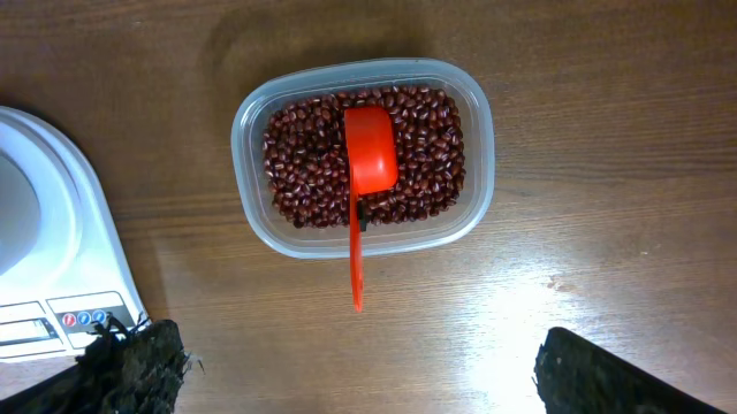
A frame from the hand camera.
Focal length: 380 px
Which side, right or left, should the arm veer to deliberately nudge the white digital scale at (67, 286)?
left
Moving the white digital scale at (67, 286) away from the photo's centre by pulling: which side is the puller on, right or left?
left
